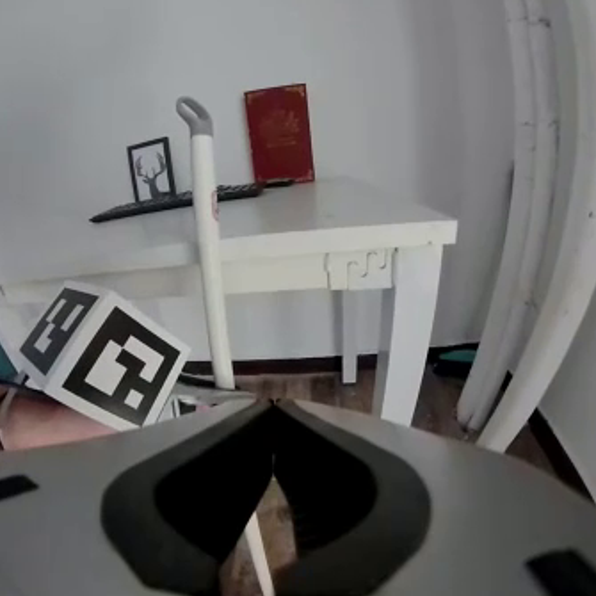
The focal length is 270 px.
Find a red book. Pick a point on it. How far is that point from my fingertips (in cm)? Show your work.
Where the fingertips would meet: pixel (260, 398), depth ≈ 10.7 cm
Red book: pixel (274, 111), depth ≈ 67.4 cm
Forward = object depth - fingertip depth = 67.4 - 10.7 = 56.7 cm
Right of the fingertips ≈ 0.1 cm
Down from the fingertips ≈ -49.5 cm
Straight-line distance = √(forward² + right² + down²) = √(56.7² + 0.1² + (-49.5)²) = 75.3 cm
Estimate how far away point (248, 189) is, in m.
0.545
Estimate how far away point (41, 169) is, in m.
0.826
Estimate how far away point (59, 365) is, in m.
0.110
